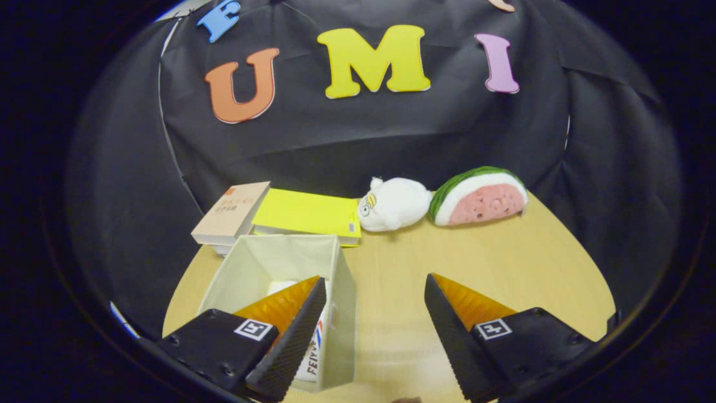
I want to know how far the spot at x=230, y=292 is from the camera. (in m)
roughly 0.264 m
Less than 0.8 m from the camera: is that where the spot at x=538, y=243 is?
yes
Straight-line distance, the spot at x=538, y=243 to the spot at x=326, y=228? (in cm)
roughly 53.9 cm
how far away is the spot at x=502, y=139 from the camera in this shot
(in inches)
roughly 25.1 in
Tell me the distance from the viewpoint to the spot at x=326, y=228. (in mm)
roughly 470 mm
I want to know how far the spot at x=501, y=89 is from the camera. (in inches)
roughly 20.1 in
